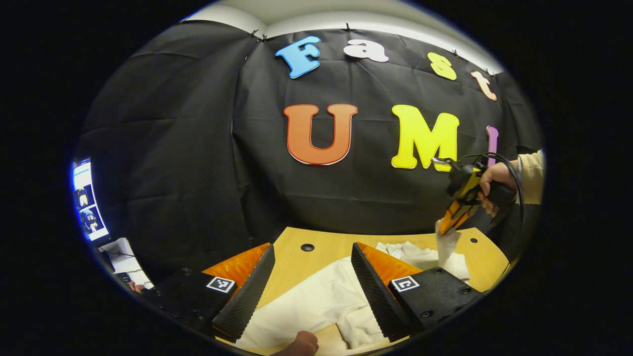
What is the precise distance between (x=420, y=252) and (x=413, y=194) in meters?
0.278

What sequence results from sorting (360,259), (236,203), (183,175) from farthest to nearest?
(236,203), (183,175), (360,259)

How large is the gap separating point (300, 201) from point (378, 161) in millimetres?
376

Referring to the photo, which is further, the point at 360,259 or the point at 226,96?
the point at 226,96

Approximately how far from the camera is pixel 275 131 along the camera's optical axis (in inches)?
25.47

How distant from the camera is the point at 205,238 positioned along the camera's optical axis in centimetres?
57.9

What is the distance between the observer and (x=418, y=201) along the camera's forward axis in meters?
0.572

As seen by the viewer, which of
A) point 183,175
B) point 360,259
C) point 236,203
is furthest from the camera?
point 236,203

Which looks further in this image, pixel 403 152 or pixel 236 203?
pixel 236 203

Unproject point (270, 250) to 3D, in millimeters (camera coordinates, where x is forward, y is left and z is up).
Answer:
(130, 42, -72)

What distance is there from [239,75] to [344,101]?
0.591 meters

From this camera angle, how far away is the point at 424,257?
0.418m

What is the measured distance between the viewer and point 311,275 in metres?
0.391

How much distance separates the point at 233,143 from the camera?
66.9 cm

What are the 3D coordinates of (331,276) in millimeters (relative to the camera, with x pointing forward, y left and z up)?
(386, -45, -317)

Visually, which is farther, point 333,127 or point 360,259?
point 333,127

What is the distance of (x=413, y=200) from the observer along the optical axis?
1.887ft

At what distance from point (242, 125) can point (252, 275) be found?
735 millimetres

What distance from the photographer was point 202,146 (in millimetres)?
540

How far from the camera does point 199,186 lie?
0.554 m

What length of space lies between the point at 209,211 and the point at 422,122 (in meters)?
1.027

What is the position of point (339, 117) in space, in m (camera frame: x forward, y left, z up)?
(0.594, -0.098, 0.296)

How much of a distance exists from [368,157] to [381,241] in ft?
1.294
